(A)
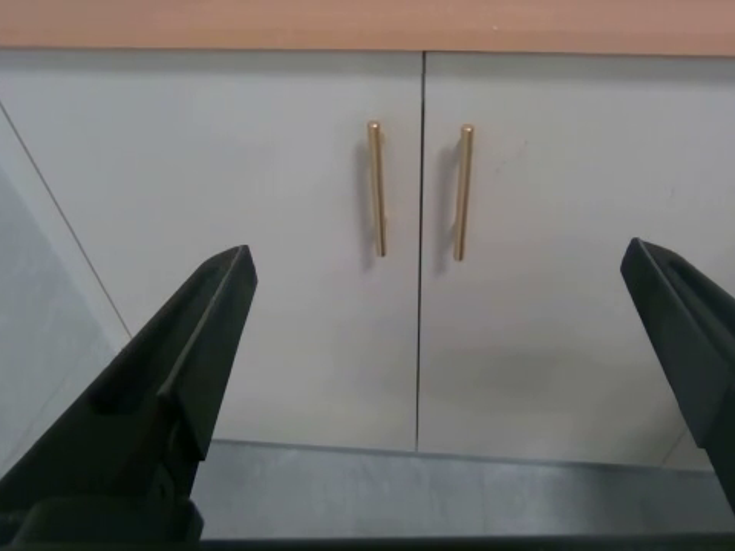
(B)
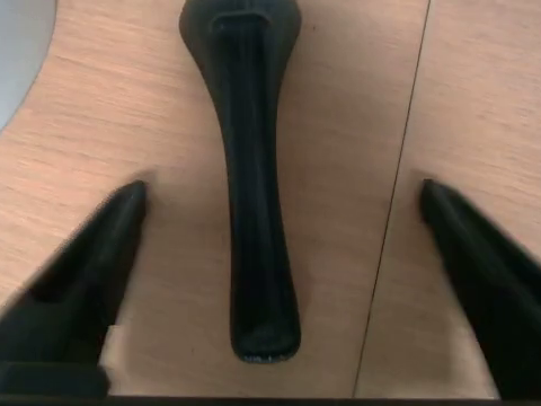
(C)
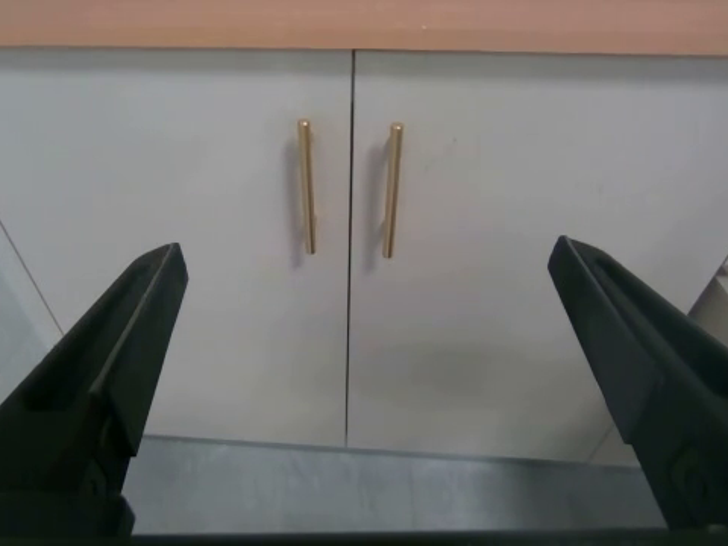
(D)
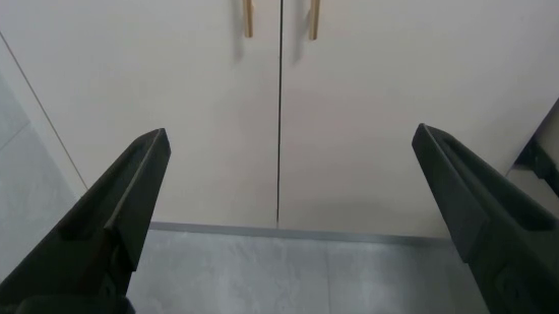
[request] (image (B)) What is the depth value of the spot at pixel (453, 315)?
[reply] 4.9 inches
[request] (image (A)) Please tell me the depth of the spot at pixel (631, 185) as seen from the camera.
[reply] 17.3 inches
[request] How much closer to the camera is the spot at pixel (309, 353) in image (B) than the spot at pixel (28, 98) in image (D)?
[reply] 14.9 inches
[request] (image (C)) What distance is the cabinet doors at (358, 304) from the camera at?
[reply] 22.7 inches
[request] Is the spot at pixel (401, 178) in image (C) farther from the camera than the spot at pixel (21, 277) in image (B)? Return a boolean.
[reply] true
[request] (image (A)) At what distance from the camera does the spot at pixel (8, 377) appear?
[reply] 22.6 inches
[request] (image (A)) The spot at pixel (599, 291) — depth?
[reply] 20.9 inches
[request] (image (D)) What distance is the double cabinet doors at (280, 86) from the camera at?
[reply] 18.6 inches
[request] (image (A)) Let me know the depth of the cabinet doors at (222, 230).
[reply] 20.9 inches
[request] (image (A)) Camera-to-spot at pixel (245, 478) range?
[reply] 35.7 inches
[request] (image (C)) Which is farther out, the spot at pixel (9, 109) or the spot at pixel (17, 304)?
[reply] the spot at pixel (17, 304)
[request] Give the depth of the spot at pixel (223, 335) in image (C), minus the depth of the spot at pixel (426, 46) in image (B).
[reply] 18.3 inches
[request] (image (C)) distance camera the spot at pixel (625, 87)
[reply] 16.0 inches
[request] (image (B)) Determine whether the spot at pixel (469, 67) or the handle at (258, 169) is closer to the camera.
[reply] the handle at (258, 169)
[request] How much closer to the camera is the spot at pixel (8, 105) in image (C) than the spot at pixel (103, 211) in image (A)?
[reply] 4.7 inches
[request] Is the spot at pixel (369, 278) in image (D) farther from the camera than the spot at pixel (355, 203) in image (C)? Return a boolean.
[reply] true
